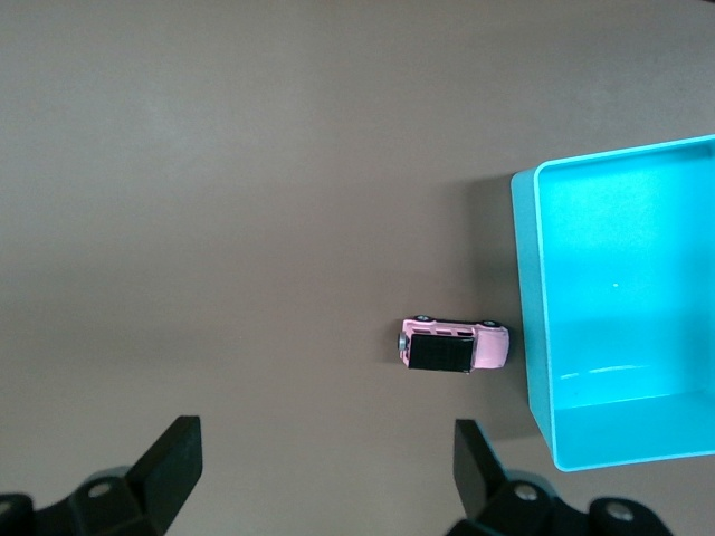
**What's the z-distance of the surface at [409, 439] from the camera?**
559 millimeters

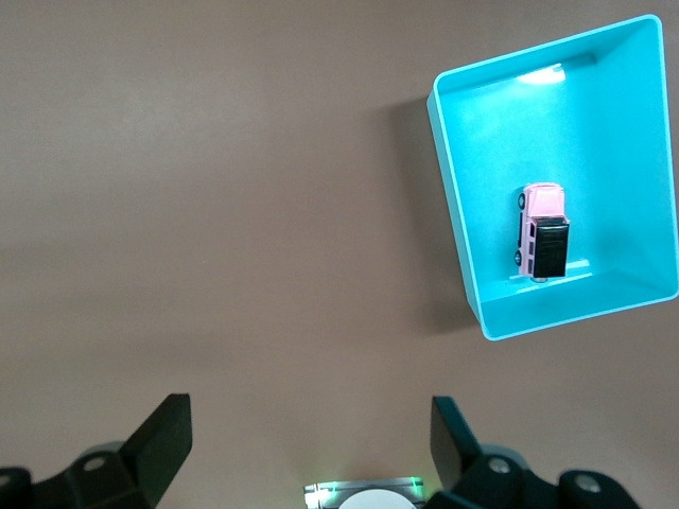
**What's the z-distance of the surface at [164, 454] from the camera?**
127 millimeters

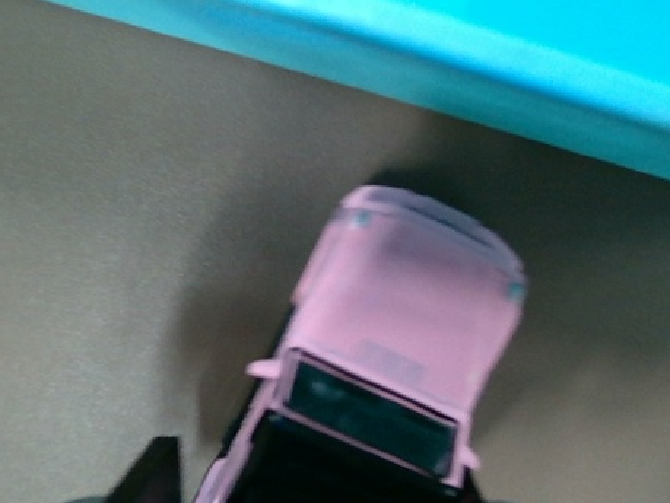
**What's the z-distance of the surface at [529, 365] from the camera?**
162 millimeters

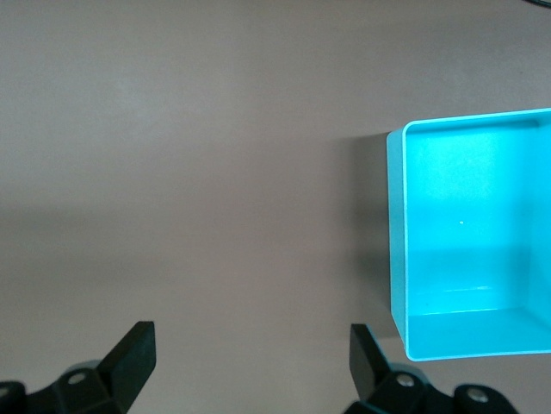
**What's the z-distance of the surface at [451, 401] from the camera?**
100 millimeters

